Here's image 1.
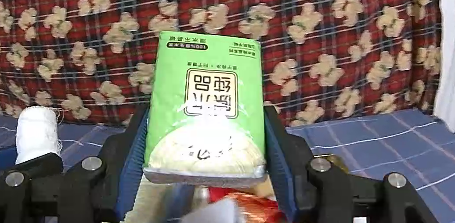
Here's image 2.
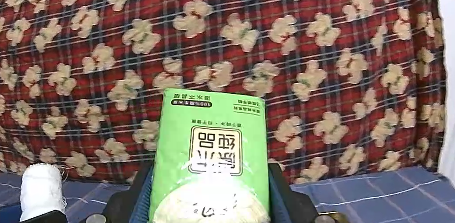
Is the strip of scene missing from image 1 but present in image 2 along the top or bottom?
Top
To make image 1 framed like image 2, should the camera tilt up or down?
Up
